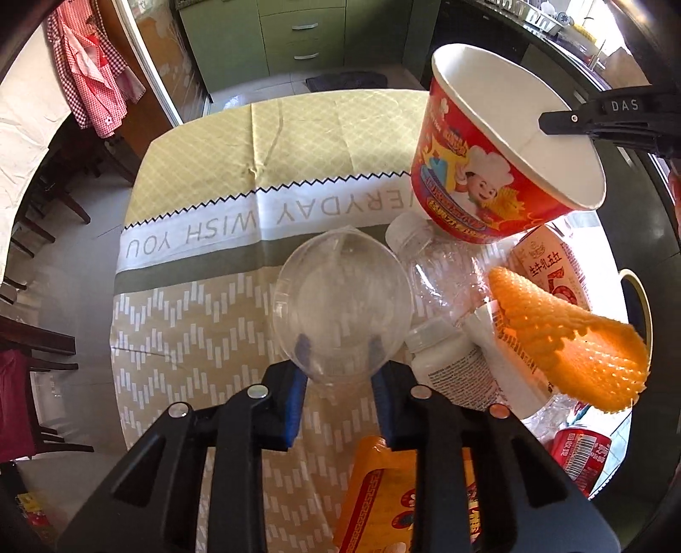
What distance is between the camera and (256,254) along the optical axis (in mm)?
195

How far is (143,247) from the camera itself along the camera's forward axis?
198 mm

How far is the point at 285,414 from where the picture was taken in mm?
73

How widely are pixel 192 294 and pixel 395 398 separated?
0.17 metres

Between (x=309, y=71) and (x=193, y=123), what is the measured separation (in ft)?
5.03

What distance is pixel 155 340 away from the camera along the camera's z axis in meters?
0.17

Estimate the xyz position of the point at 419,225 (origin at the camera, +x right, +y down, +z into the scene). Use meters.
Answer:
(0.056, -0.037, 0.173)

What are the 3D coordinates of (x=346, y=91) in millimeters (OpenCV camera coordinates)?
(10, -228, 258)

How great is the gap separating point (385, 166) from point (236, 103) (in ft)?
4.09

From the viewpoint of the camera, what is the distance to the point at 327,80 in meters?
1.31

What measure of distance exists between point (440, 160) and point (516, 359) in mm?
115

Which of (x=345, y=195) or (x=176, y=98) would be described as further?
(x=176, y=98)

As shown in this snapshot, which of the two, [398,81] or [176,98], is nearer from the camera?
[176,98]

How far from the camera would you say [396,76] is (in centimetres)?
133.5

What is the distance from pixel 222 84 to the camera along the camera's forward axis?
1.18m

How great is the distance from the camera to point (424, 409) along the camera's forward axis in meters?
0.07

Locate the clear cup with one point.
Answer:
[340,298]
